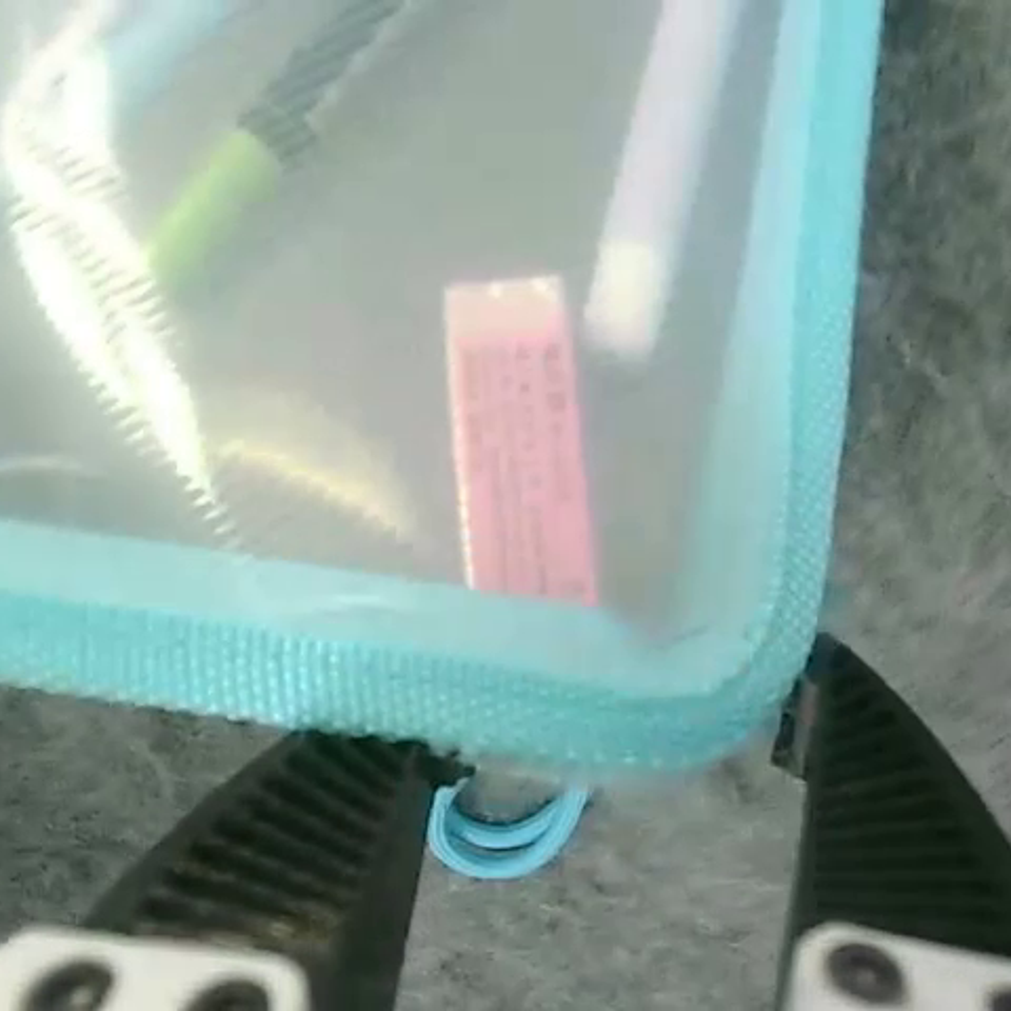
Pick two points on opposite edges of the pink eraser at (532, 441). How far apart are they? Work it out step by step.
Actual size ~ 2.3 cm
Opposite edges: (453, 450), (579, 437)
Size in the image = sqrt((579 - 453)**2 + (450 - 437)**2) = 127 px
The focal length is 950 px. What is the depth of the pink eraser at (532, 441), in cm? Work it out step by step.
Distance = focal length * actual size / size in the image = 950 * 2.3 / 127 = 17.2 cm
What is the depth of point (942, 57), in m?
0.184
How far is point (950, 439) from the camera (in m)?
0.206
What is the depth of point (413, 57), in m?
0.179
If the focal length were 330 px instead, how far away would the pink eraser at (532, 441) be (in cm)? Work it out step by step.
Distance = focal length * actual size / size in the image = 330 * 2.3 / 127 = 6.0 cm
